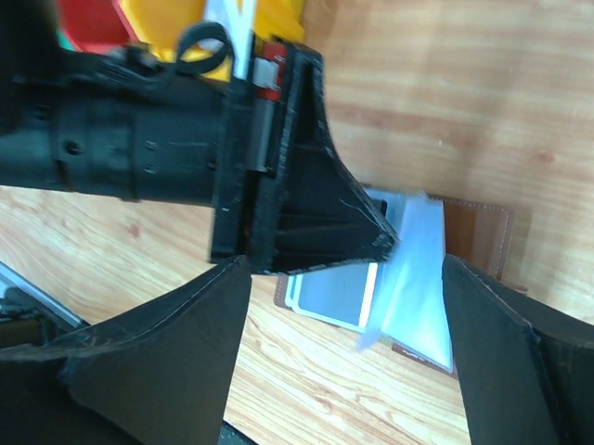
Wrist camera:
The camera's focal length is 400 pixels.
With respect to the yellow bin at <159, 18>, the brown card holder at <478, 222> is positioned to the right in the frame.
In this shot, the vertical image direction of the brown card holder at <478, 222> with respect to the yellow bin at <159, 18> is down.
